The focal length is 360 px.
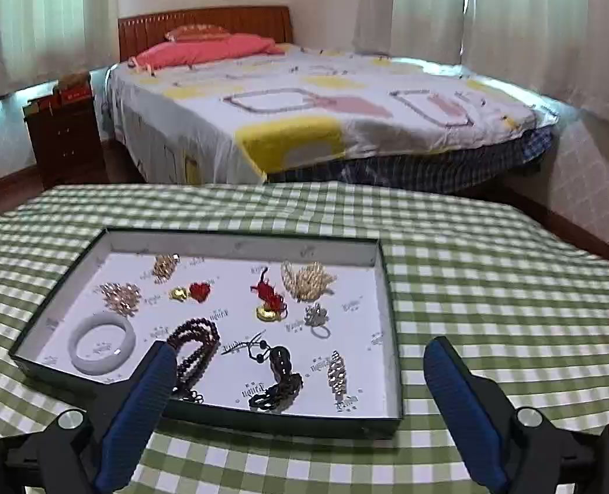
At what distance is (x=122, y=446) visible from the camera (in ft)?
0.225

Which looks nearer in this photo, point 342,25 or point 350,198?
point 350,198

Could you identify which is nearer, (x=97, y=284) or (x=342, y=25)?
(x=97, y=284)

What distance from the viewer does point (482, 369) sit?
27.6 cm

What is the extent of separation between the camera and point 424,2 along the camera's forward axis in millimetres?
1487

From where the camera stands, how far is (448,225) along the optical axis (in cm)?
51.5

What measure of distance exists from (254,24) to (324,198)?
253.0 cm

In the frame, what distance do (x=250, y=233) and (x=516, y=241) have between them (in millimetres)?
391

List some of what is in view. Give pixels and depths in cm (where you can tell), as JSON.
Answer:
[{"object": "black bead string", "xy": [279, 376]}, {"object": "dark red bead bracelet", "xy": [194, 347]}, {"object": "shallow dark-rimmed tray", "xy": [392, 347], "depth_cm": 26.8}, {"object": "pale jade bangle", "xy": [102, 342]}, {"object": "ring", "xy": [318, 317]}]

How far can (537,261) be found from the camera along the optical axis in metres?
0.406

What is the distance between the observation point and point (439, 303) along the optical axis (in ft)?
1.141

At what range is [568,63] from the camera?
104.8 cm

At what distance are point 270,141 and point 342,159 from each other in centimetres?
16.3

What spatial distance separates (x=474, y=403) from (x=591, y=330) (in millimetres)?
363

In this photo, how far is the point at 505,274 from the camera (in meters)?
0.388

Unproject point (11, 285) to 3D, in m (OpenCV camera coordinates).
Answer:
(-0.379, 0.049, 0.348)

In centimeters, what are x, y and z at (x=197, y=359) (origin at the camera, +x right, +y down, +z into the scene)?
(-9.1, 9.6, 28.6)

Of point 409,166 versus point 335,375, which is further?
point 409,166
